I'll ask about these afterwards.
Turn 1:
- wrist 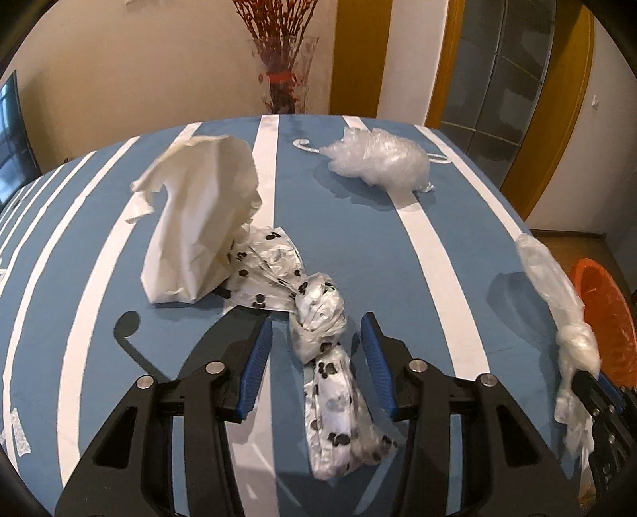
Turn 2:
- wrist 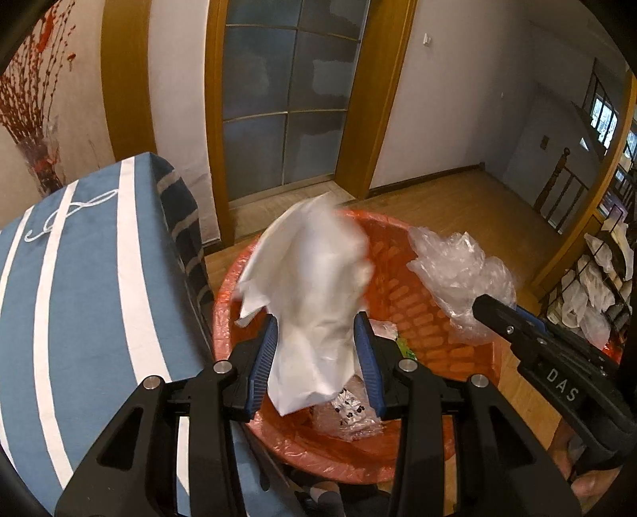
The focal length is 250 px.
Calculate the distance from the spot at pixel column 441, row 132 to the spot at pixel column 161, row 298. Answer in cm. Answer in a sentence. That's roughly 224.4 centimeters.
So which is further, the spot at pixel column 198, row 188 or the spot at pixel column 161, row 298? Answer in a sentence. My answer is the spot at pixel column 198, row 188.
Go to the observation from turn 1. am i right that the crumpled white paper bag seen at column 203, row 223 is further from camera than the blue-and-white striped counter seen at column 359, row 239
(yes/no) no
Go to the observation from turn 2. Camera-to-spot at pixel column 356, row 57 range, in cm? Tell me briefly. Estimated at 112.5 centimeters.
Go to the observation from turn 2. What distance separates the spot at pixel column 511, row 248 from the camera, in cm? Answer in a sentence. It's 168.0 centimeters away.
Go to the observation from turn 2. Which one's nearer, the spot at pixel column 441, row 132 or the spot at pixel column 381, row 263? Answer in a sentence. That would be the spot at pixel column 381, row 263.
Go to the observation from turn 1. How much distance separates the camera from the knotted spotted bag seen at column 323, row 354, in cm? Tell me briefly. Estimated at 11.1 centimeters.
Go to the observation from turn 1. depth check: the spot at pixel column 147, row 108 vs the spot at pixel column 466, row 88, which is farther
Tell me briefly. The spot at pixel column 466, row 88.
